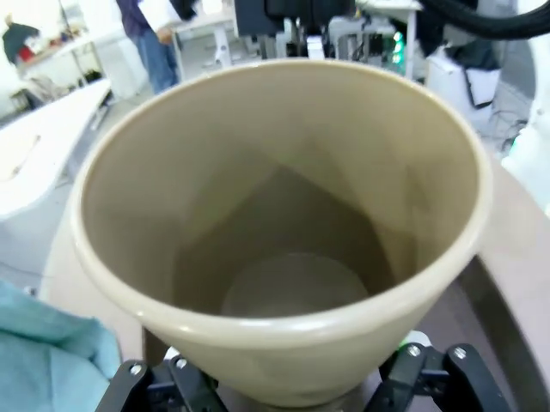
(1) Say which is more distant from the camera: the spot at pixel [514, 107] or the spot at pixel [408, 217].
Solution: The spot at pixel [514, 107] sits farther back.
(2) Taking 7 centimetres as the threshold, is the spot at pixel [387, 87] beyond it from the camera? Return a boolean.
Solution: True
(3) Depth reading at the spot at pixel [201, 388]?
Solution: 8.2 centimetres or so.
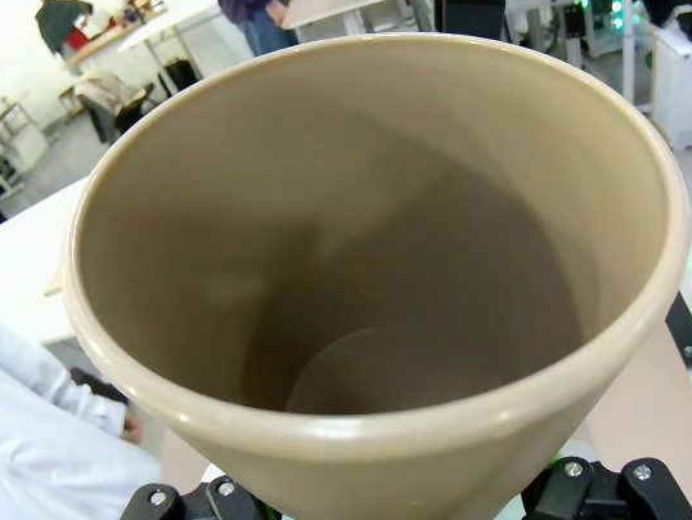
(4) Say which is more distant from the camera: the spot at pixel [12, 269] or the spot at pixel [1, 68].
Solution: The spot at pixel [1, 68] sits farther back.
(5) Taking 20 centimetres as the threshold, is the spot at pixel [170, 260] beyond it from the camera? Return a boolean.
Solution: False
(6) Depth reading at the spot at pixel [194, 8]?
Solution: 269.1 centimetres or so.
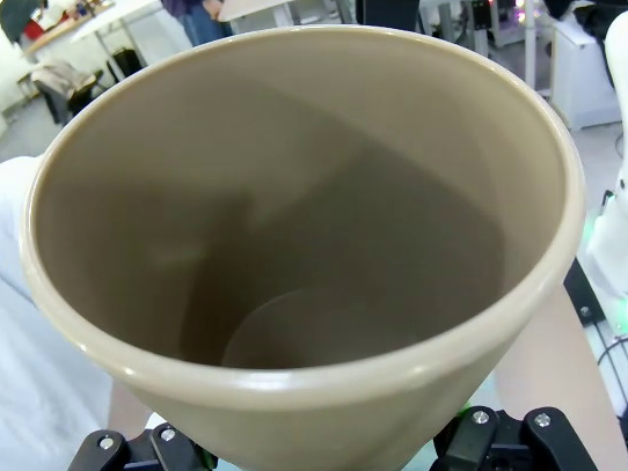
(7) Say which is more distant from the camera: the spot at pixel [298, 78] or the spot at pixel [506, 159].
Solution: The spot at pixel [298, 78] sits farther back.
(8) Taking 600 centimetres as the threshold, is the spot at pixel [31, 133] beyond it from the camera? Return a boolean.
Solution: False
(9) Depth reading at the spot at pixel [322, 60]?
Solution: 11.5 centimetres or so.
